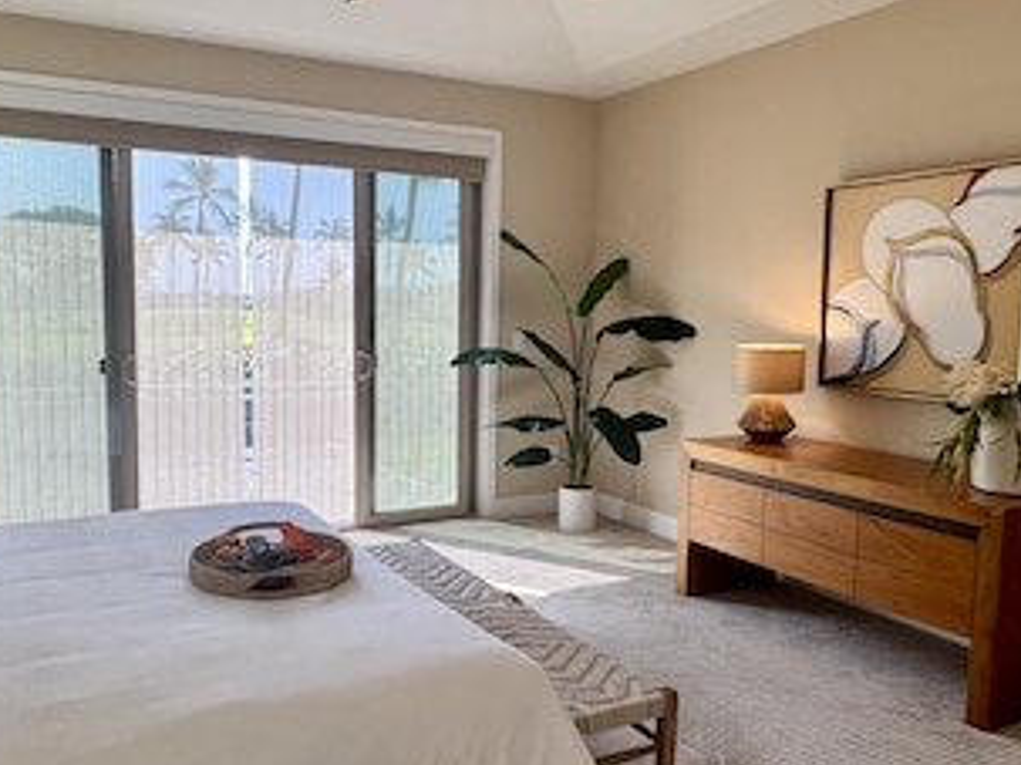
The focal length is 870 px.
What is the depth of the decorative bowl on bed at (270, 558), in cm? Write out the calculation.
Edges: (187, 564), (353, 554)
Real size ≈ 41.1 cm
Size in the image = √((353 − 187)² + (564 − 554)²) = 166 px
Distance from the camera = focal length × real size / size in the image = 870 × 41.1 / 166 = 215.4 cm
